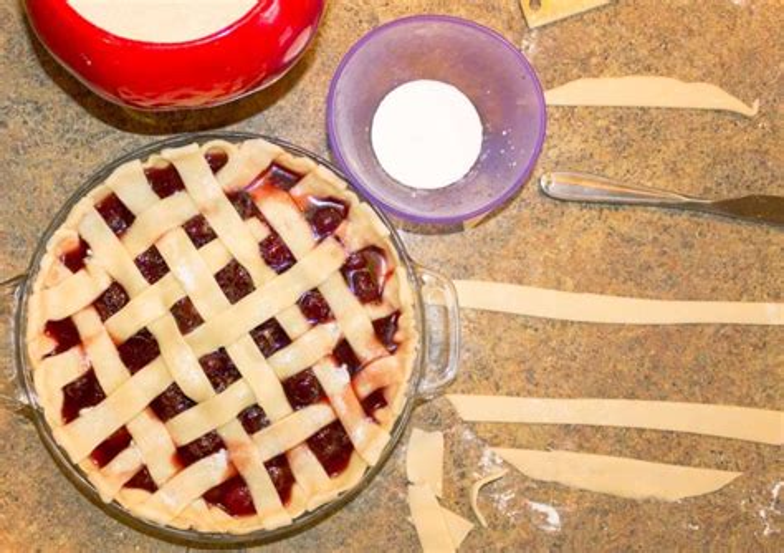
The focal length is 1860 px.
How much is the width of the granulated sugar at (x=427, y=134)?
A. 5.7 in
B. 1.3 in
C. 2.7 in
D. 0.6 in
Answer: C. 2.7 in
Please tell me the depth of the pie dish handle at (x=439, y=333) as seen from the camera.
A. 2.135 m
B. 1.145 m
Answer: B. 1.145 m
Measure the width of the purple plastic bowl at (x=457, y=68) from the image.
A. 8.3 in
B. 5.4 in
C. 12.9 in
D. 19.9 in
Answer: B. 5.4 in
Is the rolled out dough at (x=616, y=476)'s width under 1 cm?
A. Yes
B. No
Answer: B. No
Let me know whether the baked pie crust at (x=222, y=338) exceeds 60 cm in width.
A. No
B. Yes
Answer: A. No
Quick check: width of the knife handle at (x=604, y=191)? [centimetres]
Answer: 1.6 cm
